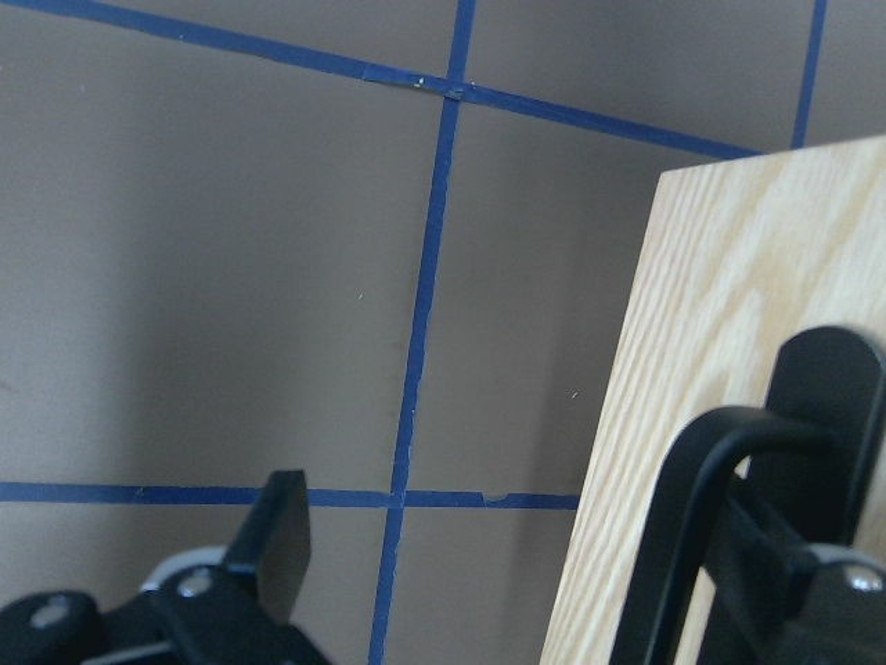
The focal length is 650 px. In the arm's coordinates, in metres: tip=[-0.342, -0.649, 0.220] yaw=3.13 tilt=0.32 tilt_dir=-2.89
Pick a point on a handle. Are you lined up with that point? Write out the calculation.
Handle: pixel (692, 525)
Going straight down, the gripper lands at: (365, 356)
Gap right in the picture ≈ 0.027 m
Gap up in the picture ≈ 0.002 m
Picture right, in the arm's axes = (cos(yaw), sin(yaw)) = (cos(3.13), sin(3.13)) = (-1.000, 0.012)
Picture up, in the arm's axes = (-sin(yaw), cos(yaw)) = (-0.012, -1.000)
Move = gap right * picture right + gap up * picture up = 0.027 * (-1.000, 0.012) + 0.002 * (-0.012, -1.000) = (-0.027, -0.002) m
Target = tip + move = (-0.342, -0.649) + (-0.027, -0.002) = (-0.369, -0.651) m
Distance to move = sqrt((-0.027)^2 + (-0.002)^2) = 0.027 m
Lined up (within 0.02 m)? 0.027 >= 0.02, so no
